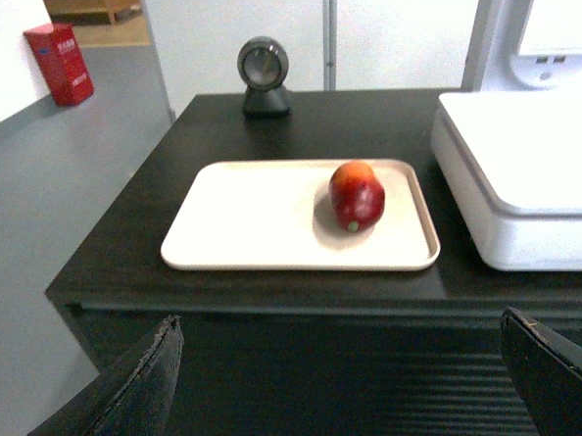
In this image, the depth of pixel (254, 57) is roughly 28.0 in.
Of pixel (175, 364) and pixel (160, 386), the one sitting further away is pixel (175, 364).
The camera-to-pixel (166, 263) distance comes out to 17.2 in.
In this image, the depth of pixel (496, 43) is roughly 22.9 in.
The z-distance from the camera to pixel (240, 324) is 15.8 in.
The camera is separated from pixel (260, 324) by 15.7 in.
